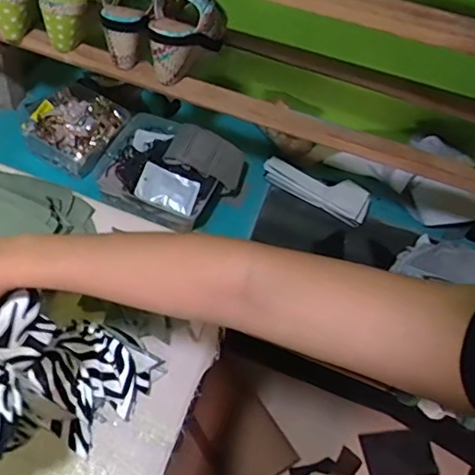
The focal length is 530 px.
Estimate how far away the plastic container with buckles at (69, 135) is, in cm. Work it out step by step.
Edges: (98, 93), (47, 161)
Actual size ≈ 15.8 cm
Size in pixels = √((98 - 47)² + (161 - 93)²) = 85 px
Distance = focal length × actual size / size in pixels = 530 × 15.8 / 85 = 98.5 cm
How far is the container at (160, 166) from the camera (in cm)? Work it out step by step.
Edges: (112, 142), (236, 193)
Actual size ≈ 23.5 cm
Size in pixels = √((236 - 112)² + (193 - 142)²) = 134 px
Distance = focal length × actual size / size in pixels = 530 × 23.5 / 134 = 92.9 cm
